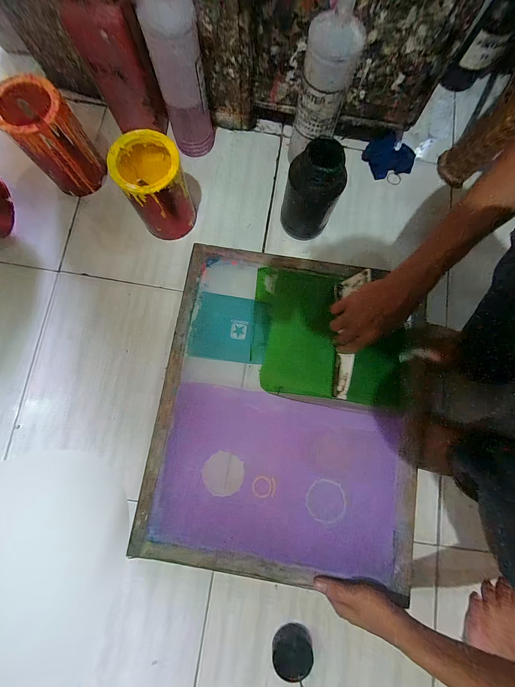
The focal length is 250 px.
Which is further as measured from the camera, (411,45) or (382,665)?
(382,665)

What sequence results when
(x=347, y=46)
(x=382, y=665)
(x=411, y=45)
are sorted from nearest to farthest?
(x=347, y=46)
(x=411, y=45)
(x=382, y=665)

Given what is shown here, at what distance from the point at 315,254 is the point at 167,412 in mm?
433

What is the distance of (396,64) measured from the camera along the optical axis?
412 millimetres

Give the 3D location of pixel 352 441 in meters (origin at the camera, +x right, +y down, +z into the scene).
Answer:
(0.164, 0.170, 0.426)

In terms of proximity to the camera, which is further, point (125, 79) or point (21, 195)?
point (21, 195)

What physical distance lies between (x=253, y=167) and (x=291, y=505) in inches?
26.97

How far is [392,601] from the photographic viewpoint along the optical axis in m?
0.370

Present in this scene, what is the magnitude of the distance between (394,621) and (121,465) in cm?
48.0

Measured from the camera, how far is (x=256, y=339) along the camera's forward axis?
455 mm

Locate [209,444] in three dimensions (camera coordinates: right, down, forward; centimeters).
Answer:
(-8.3, 17.4, 42.3)

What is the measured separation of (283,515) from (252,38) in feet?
2.582

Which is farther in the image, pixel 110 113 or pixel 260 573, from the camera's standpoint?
pixel 110 113

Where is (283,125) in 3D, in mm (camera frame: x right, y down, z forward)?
(58, -484, 546)

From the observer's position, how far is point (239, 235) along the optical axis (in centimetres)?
56.4

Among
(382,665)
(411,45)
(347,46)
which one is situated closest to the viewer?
(347,46)

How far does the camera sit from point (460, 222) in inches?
12.08

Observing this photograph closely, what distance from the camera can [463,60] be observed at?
1.742 feet

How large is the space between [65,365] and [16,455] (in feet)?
0.549

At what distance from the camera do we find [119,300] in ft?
1.627

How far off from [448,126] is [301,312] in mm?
570

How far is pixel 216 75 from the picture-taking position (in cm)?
44.5

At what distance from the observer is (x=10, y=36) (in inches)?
19.94
